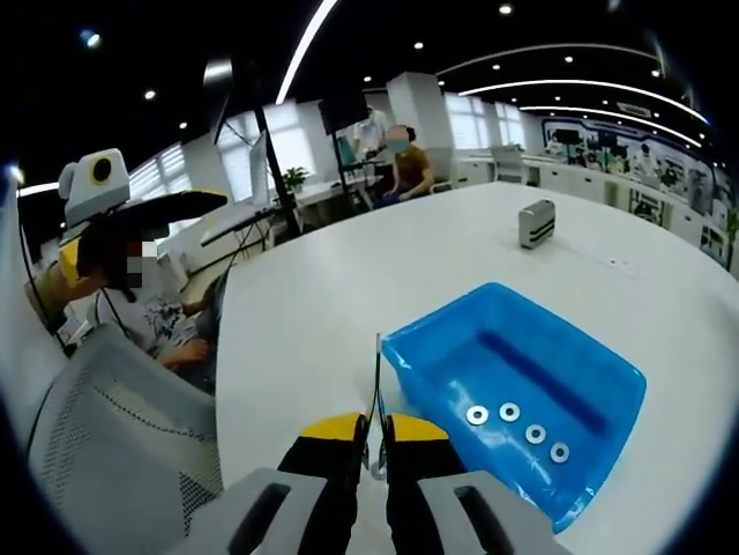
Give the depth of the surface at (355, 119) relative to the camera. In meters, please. About 1.43 m.
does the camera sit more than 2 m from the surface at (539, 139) yes
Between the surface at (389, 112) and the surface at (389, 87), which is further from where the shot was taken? The surface at (389, 112) sits farther back.
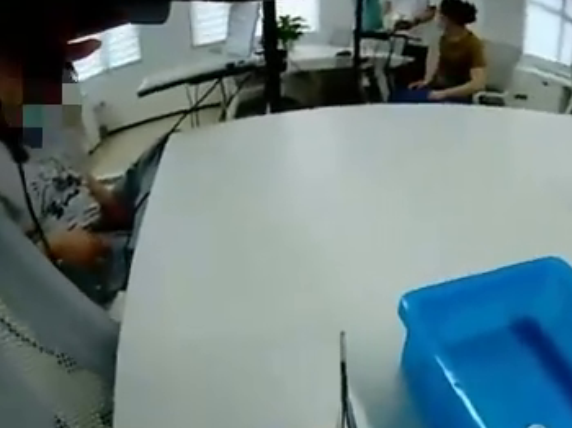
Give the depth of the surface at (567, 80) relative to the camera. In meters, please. About 2.01 m.
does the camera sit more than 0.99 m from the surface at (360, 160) no
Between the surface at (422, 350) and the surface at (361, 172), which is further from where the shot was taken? The surface at (361, 172) sits farther back.
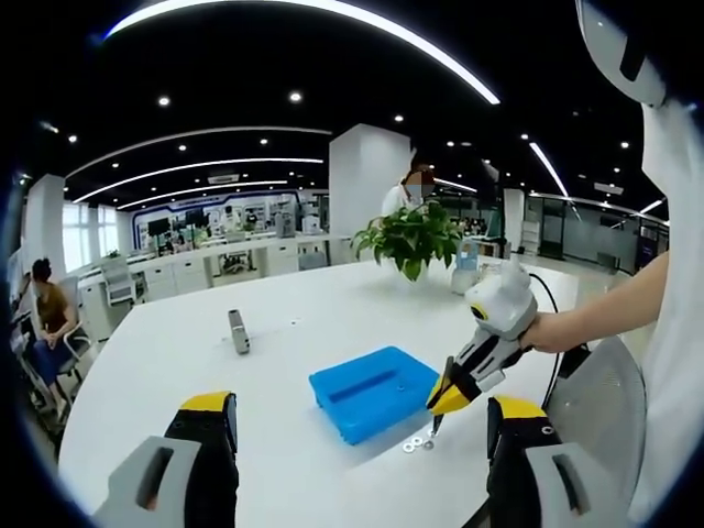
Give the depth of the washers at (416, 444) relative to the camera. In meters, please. About 0.25 m.
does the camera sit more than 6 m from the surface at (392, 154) no
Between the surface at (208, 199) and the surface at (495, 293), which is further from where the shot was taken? The surface at (208, 199) sits farther back.
